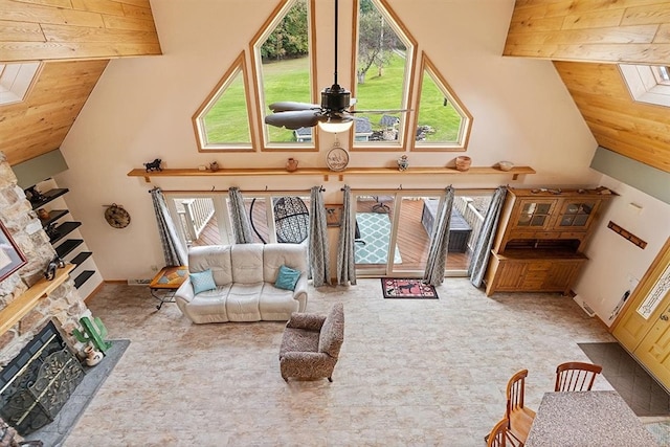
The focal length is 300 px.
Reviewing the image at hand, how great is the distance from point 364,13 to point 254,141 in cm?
228

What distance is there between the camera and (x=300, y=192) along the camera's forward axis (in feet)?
16.3

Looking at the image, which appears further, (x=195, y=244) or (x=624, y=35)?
(x=195, y=244)

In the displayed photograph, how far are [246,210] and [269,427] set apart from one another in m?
3.11

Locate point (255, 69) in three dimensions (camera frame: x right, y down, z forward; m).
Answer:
(-1.08, -2.09, 4.14)

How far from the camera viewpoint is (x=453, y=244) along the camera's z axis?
614 cm

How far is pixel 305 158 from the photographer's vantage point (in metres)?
4.76

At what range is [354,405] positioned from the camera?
3.66 m

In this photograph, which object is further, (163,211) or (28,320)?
(163,211)

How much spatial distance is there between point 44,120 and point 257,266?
3.28 meters

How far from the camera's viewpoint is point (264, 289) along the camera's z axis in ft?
16.0

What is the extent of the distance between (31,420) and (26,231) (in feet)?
6.98

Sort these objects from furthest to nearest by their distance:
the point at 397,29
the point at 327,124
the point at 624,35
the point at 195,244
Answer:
the point at 195,244 → the point at 397,29 → the point at 624,35 → the point at 327,124

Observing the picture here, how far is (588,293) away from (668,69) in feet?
11.4

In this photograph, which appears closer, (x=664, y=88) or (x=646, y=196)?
(x=664, y=88)

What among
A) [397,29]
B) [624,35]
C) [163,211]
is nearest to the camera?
[624,35]

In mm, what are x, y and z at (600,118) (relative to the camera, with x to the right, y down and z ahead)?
(3529, -1392, 4047)

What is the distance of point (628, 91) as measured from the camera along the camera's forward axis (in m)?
3.25

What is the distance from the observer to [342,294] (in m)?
5.38

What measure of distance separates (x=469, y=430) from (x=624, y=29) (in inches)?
163

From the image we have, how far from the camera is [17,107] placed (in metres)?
3.23

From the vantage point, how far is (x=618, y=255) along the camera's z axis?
15.1ft

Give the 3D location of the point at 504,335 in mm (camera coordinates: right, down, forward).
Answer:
(2543, 1685, 4578)
